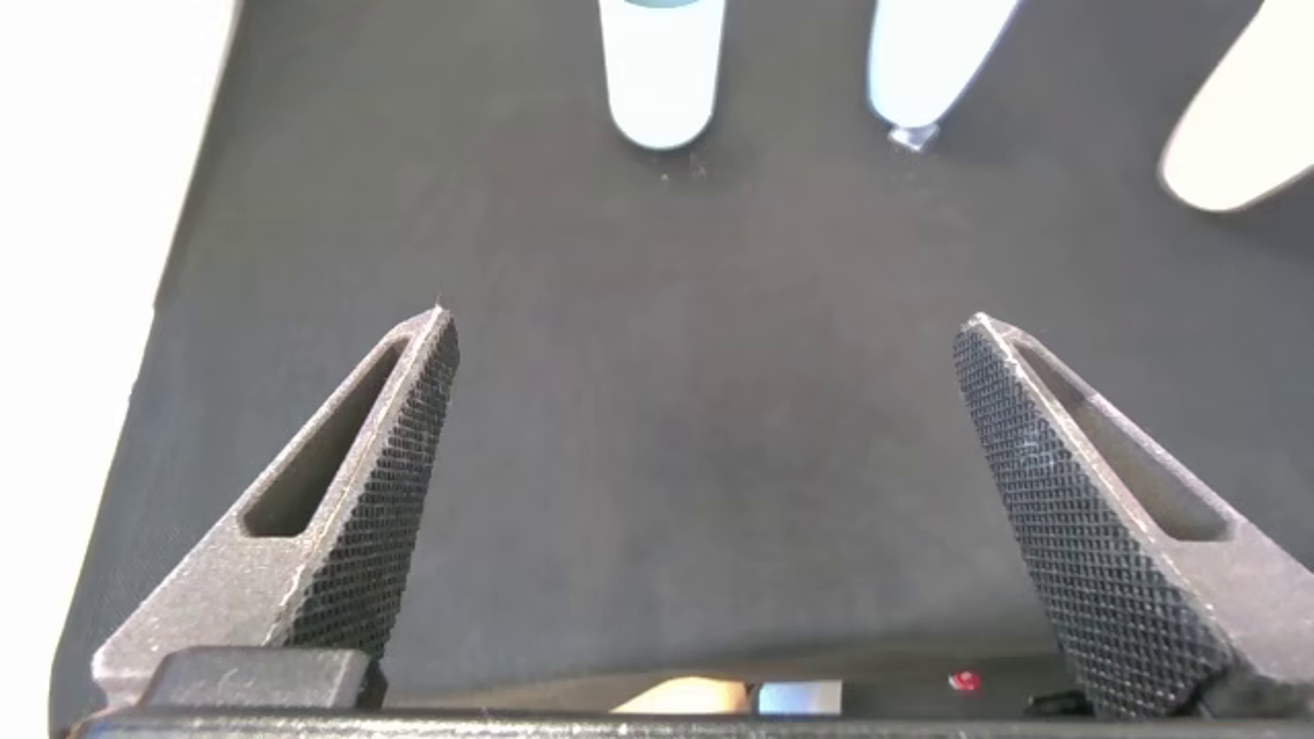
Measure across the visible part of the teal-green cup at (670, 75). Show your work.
Real size: about 6.6 cm
Endpoints: (606, 75), (717, 75)
Size in pixels = 717 - 606 = 111 px
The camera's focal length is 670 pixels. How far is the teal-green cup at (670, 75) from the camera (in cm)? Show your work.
Distance from the camera = focal length * real size / size in pixels = 670 * 6.6 / 111 = 39.8 cm
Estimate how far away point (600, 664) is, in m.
0.286
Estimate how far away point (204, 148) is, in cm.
46.1
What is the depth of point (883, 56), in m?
0.408
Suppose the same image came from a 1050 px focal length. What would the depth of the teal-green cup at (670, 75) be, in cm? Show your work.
Distance from the camera = focal length * real size / size in pixels = 1050 * 6.6 / 111 = 62.4 cm
